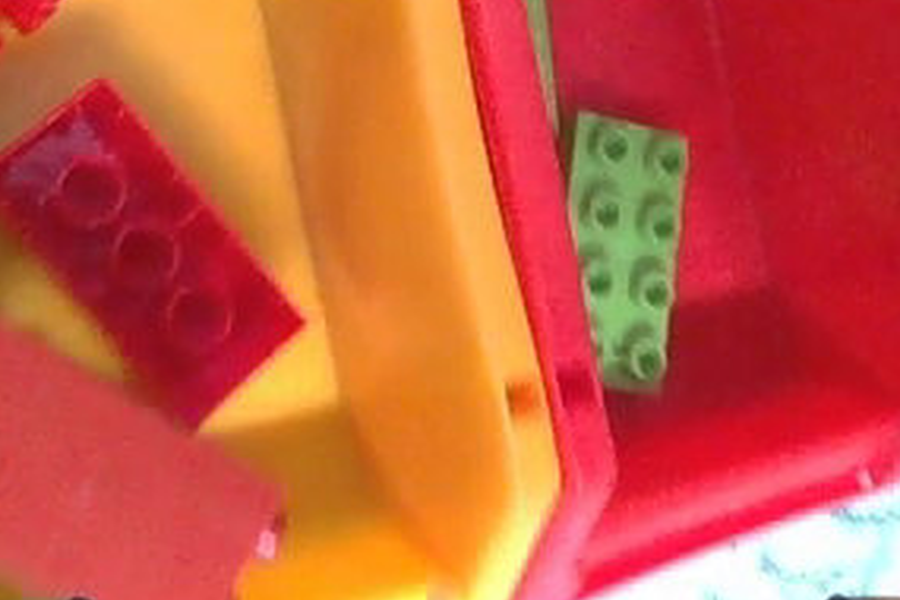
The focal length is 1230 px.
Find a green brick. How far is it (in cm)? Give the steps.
Location: (626, 175)
Endpoints: (606, 388), (632, 124)
Size in the image = √((632 − 606)² + (388 − 124)²) = 265 px
True size ≈ 6.3 cm
Depth = focal length × true size / size in the image = 1230 × 6.3 / 265 = 29.2 cm
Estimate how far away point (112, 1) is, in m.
0.259
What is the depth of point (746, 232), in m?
0.321
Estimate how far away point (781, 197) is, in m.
0.313
